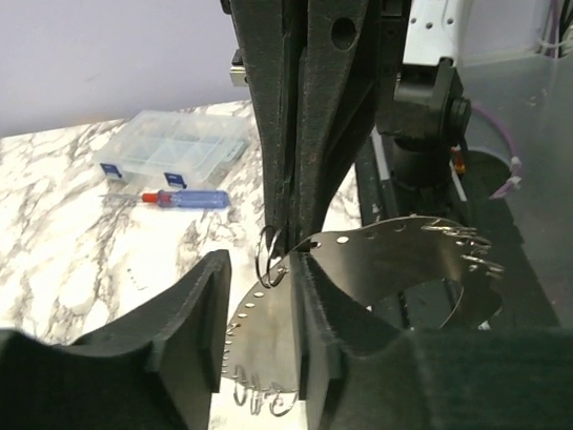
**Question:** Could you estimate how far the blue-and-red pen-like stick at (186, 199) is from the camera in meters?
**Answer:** Around 0.535 metres.

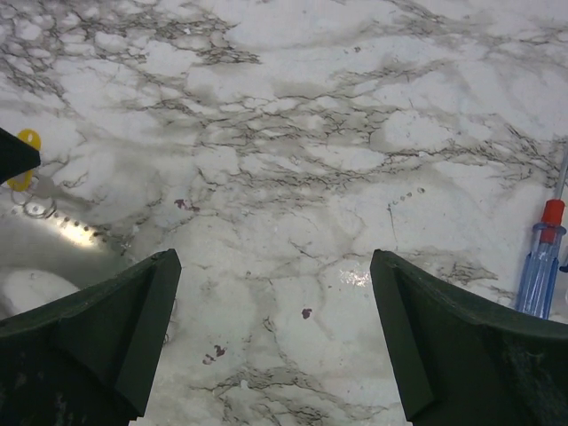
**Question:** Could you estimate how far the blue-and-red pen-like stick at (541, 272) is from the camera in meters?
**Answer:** Around 0.288 metres.

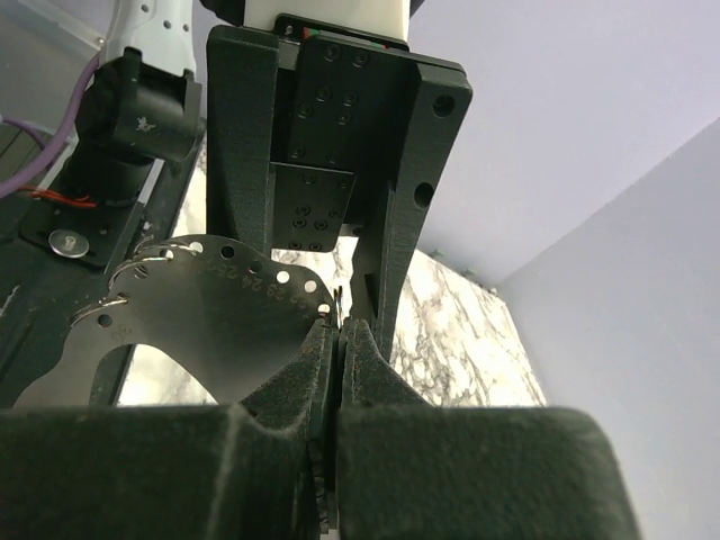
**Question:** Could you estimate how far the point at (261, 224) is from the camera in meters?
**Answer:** Around 0.152 metres.

